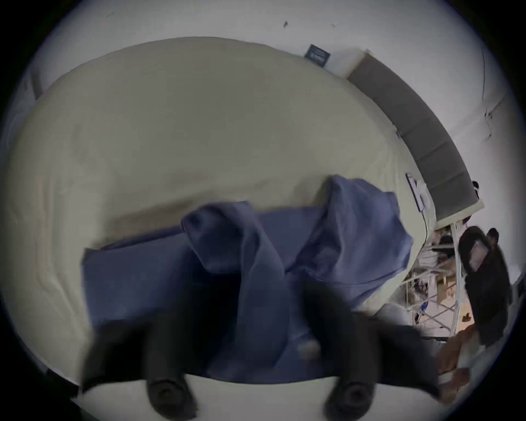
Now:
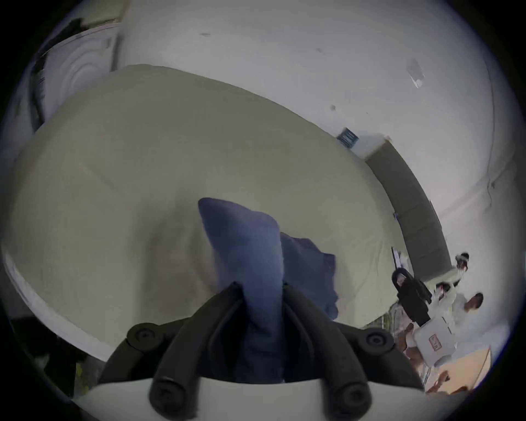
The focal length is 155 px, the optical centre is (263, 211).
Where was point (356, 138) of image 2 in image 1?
[328, 55]
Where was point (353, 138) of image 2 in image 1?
[325, 55]
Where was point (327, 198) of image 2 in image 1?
[296, 102]
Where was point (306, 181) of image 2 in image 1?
[251, 84]
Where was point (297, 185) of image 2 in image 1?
[229, 89]
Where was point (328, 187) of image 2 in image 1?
[297, 90]
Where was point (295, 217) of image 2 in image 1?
[219, 134]
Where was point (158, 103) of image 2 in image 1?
out of view
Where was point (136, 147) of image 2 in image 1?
out of view
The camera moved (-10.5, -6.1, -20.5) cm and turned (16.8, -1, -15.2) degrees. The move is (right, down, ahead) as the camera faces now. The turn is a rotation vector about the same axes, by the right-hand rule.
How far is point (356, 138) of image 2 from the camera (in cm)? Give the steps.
Same point in image 1: (328, 55)
Lens distortion: too large to triangulate
Depth by eye: about 107.3 cm
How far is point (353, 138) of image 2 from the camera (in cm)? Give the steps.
Same point in image 1: (325, 55)
Lens distortion: too large to triangulate
Depth by eye: about 107.3 cm
